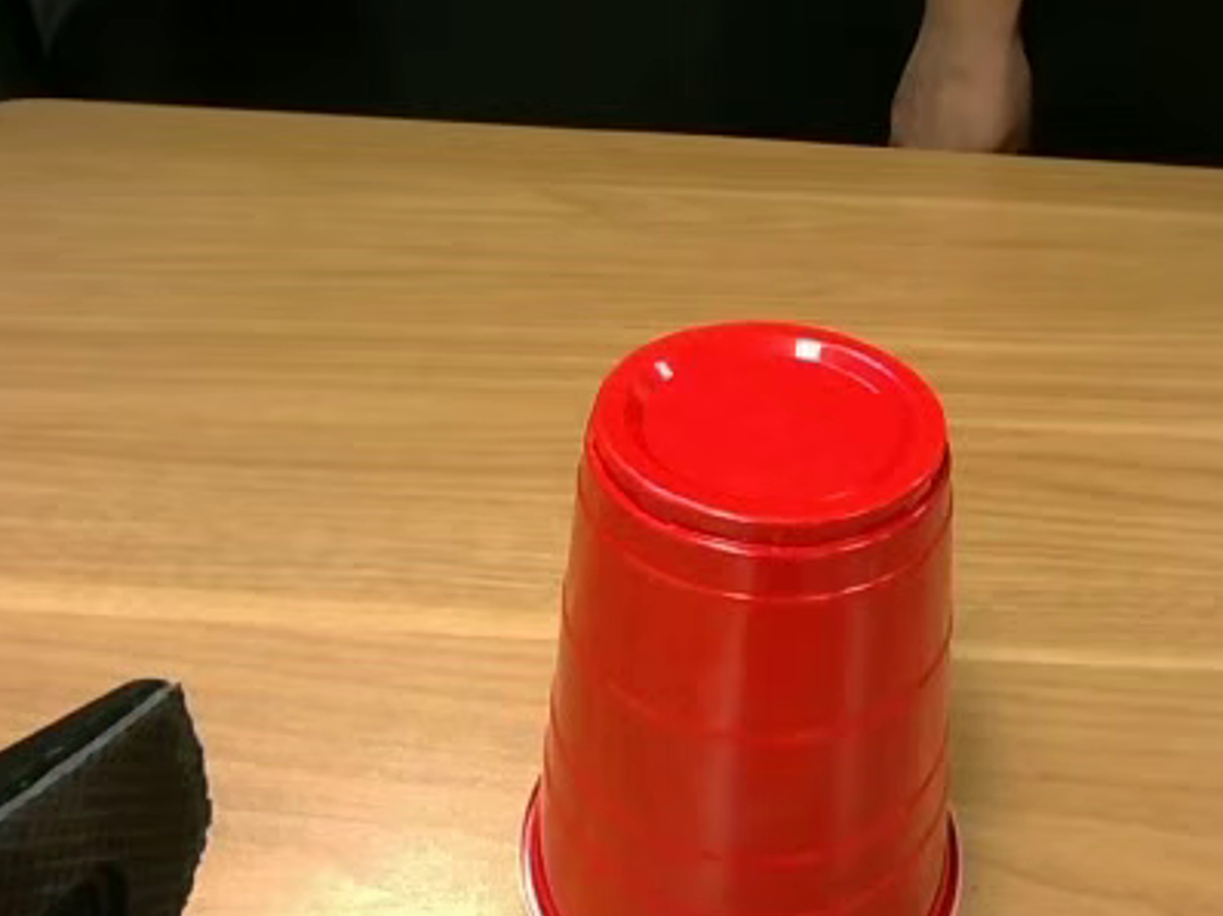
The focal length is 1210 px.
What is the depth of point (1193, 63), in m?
0.641
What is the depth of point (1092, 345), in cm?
45.6
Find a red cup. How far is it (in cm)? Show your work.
Location: (735, 837)
Edge pixels: (554, 688), (944, 688)
Apparent size = 944 − 554 = 390 px
Actual size ≈ 7.3 cm
Distance = focal length × actual size / apparent size = 1210 × 7.3 / 390 = 22.6 cm
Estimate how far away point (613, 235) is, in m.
0.511
